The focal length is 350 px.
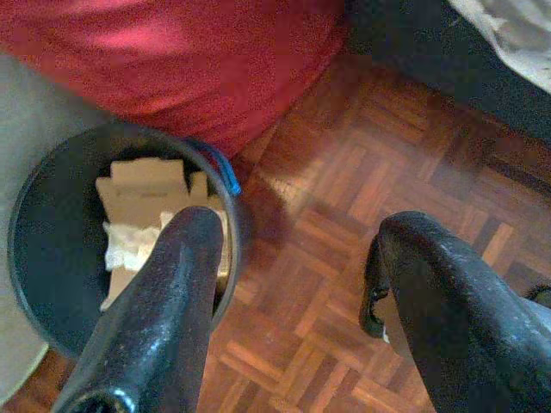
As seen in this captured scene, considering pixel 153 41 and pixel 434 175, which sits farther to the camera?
pixel 434 175

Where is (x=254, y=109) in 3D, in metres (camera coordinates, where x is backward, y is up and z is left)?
(-0.554, 0.158, 0.035)

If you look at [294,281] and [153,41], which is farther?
[294,281]

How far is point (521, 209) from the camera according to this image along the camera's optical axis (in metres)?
0.619

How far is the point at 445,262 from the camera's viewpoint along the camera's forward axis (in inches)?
2.78

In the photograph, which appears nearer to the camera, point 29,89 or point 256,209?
point 29,89

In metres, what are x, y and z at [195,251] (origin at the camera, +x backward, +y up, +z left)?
(-0.076, -0.009, 0.018)

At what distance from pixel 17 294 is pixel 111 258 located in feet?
0.498

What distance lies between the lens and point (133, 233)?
1.838 ft

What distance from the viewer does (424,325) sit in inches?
3.05

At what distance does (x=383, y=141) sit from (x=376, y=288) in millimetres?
270

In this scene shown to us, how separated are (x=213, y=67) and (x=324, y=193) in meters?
0.326

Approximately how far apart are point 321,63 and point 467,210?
37.5 centimetres

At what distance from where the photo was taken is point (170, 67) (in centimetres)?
36.9

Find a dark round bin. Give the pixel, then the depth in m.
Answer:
(52, 197), 0.460 m

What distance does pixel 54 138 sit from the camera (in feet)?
1.513

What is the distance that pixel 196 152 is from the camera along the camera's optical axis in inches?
15.65

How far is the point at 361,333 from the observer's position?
2.127 ft
